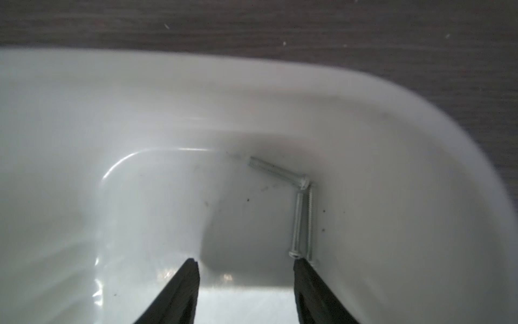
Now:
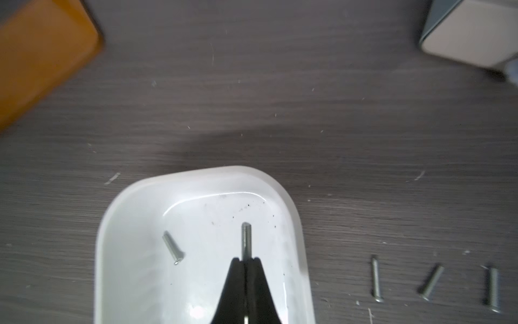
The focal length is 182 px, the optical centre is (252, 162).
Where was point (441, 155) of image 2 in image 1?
out of view
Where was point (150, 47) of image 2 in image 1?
out of view
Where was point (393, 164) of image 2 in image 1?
out of view
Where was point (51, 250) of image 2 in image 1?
out of view
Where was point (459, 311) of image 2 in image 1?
out of view
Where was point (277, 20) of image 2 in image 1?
out of view
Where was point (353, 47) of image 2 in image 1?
out of view
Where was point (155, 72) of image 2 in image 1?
out of view
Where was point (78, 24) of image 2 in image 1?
out of view
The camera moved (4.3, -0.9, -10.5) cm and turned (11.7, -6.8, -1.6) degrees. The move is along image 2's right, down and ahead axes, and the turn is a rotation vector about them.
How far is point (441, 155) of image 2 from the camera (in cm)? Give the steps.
In image 1: out of view, so can't triangulate
Depth ≈ 18.5 cm
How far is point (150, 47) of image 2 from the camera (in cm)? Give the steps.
In image 1: out of view, so can't triangulate
Depth ≈ 24.5 cm
